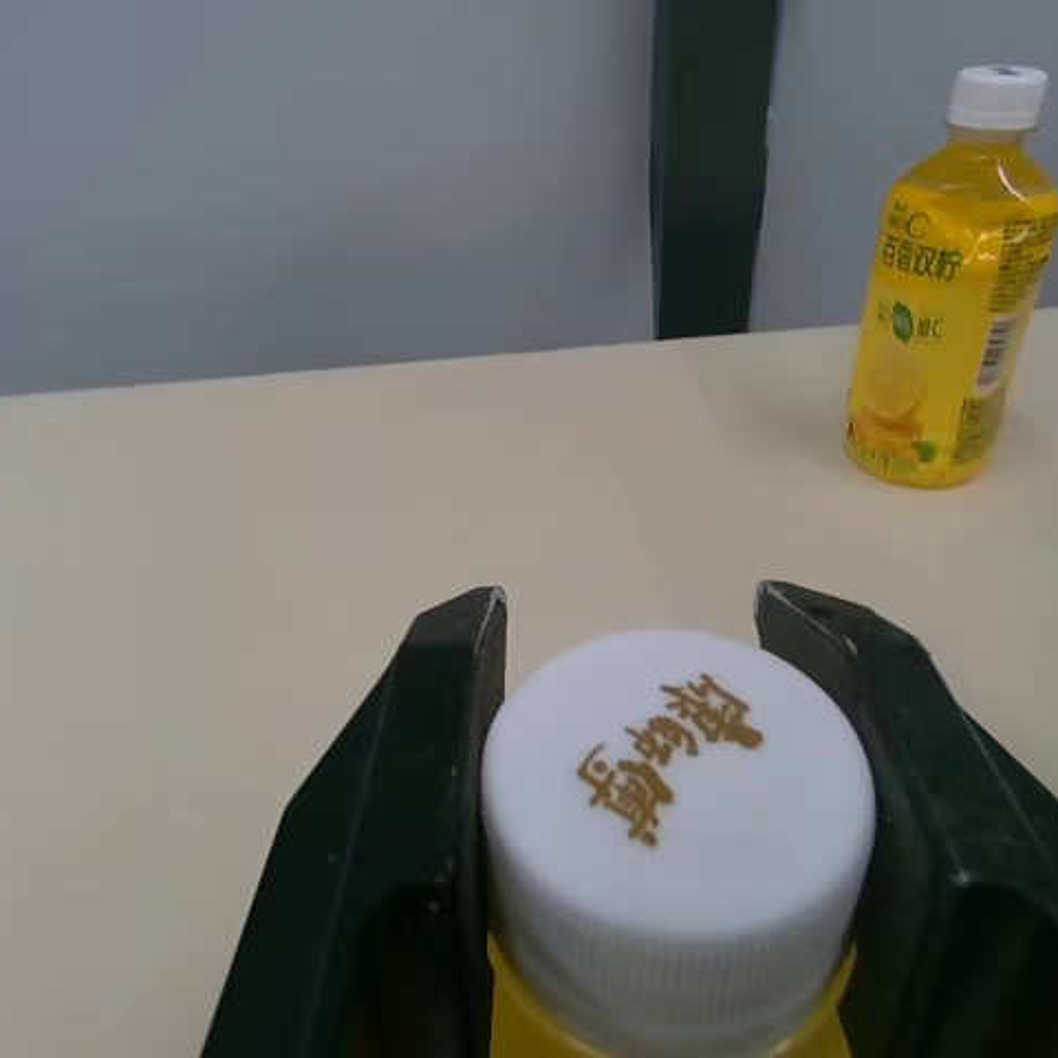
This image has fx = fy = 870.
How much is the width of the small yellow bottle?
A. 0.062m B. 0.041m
A.
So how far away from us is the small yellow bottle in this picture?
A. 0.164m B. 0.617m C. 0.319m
C.
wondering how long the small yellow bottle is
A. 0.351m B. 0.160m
B.
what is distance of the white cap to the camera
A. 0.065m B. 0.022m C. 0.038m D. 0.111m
A.
